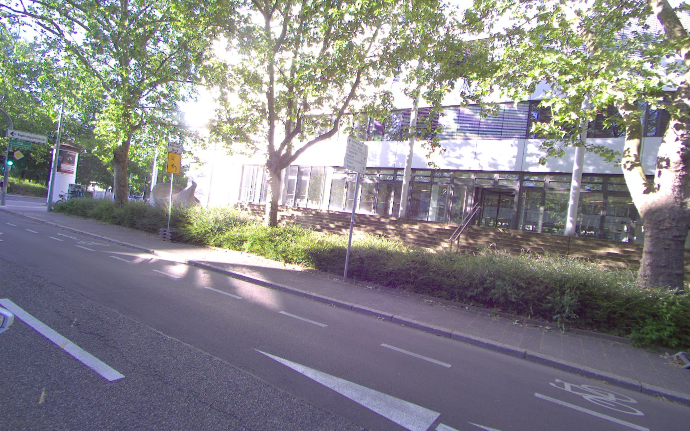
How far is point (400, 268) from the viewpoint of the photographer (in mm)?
8798

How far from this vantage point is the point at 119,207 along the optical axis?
56.0 feet

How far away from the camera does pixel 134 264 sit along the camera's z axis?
333 inches

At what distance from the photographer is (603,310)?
6.59 metres

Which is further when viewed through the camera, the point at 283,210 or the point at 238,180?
the point at 238,180

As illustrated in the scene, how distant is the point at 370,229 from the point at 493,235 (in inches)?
222

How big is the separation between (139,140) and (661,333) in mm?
21187

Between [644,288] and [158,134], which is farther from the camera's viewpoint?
[158,134]

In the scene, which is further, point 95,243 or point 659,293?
point 95,243

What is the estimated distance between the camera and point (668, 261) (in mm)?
6574

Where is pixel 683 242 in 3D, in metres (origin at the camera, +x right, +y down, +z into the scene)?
(6.16, 0.30, 6.48)

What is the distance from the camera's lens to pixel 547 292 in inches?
280

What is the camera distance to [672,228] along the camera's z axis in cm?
654

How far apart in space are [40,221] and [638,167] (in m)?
20.9

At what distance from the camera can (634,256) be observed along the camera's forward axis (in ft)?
40.9

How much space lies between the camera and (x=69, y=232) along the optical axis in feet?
43.9

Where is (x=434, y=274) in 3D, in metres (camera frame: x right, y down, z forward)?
(2.09, 1.12, 8.45)

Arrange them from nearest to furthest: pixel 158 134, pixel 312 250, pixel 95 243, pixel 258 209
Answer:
pixel 312 250 < pixel 95 243 < pixel 158 134 < pixel 258 209

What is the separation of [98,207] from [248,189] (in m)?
10.0

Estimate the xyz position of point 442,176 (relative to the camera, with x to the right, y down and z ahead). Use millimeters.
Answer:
(6147, -3023, 22746)

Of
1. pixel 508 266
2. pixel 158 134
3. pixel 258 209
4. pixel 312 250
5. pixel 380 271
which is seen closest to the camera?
pixel 508 266

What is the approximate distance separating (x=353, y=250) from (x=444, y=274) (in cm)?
275

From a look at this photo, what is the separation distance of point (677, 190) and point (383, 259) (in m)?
6.21
